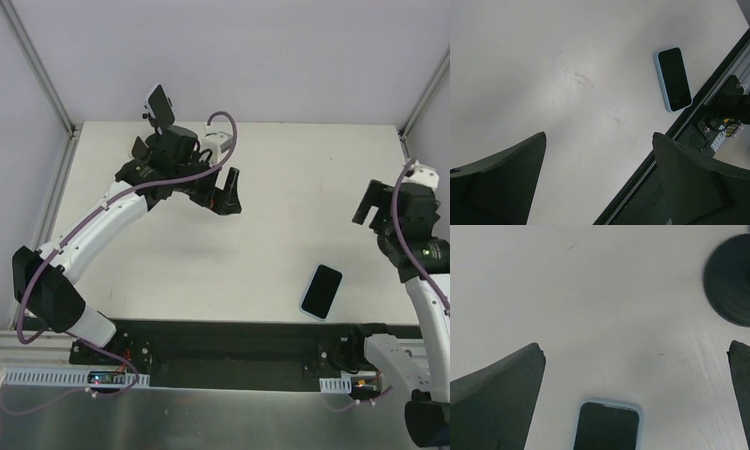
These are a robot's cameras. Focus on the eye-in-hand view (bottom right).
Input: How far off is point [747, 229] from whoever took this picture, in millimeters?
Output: 353mm
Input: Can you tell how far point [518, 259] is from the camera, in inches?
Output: 16.1in
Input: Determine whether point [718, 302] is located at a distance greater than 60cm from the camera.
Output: No
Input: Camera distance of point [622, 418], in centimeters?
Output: 35.9cm
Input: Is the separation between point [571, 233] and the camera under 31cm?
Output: No
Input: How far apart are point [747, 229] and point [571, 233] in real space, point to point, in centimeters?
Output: 21.8cm
